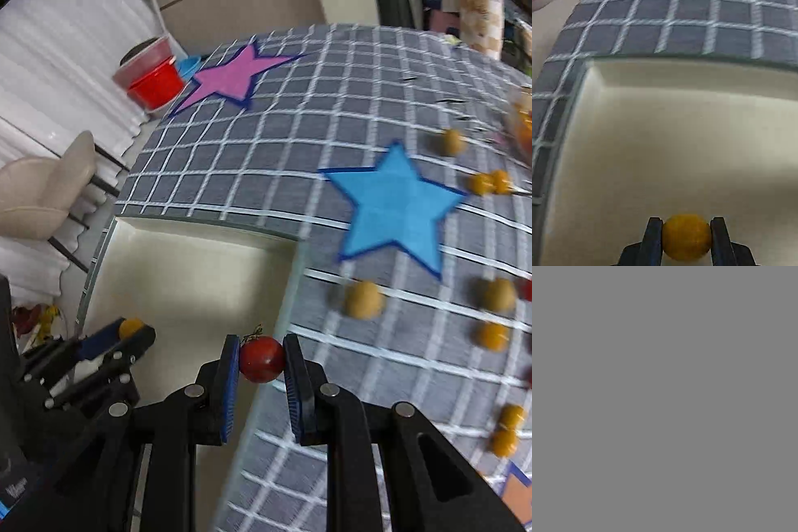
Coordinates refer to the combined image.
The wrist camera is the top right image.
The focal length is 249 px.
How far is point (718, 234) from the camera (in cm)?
10.3
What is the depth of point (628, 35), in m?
0.195
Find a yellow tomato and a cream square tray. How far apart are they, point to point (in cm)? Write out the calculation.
Yellow tomato: pixel (686, 244), depth: about 10.7 cm
Cream square tray: pixel (724, 110), depth: about 16.4 cm
Gap in the image plane: about 7.5 cm
Depth gap = 16.4 - 10.7 = 5.7 cm
Straight-line distance = sqrt(gap in the image plane^2 + depth gap^2) = sqrt(7.5^2 + 5.7^2) = 9.4 cm
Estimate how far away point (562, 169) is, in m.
0.140
